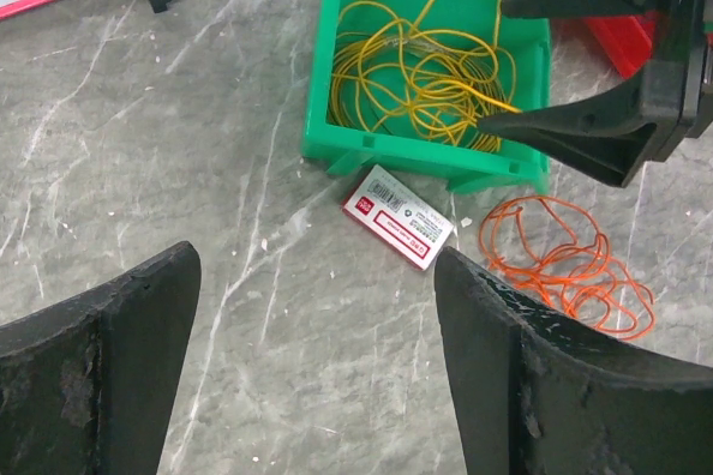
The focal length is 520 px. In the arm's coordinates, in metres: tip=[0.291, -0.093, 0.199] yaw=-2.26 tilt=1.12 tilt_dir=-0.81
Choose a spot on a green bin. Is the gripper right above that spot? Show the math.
Green bin: pixel (394, 152)
Spot straight below the gripper: (250, 277)
Gap right in the picture ≈ 0.067 m
Gap up in the picture ≈ 0.066 m
Picture right, in the arm's axes = (cos(yaw), sin(yaw)) = (cos(-2.26), sin(-2.26)) = (-0.636, -0.772)
Picture up, in the arm's axes = (-sin(yaw), cos(yaw)) = (0.772, -0.636)
Move = gap right × picture right + gap up × picture up = 0.067 × (-0.636, -0.772) + 0.066 × (0.772, -0.636) = (0.008, -0.094) m
Goal = tip + move = (0.291, -0.093) + (0.008, -0.094) = (0.299, -0.187) m
Length of the move = √(0.008² + (-0.094)²) = 0.094 m
Lined up (within 0.02 m)? 0.094 ≥ 0.02, so no
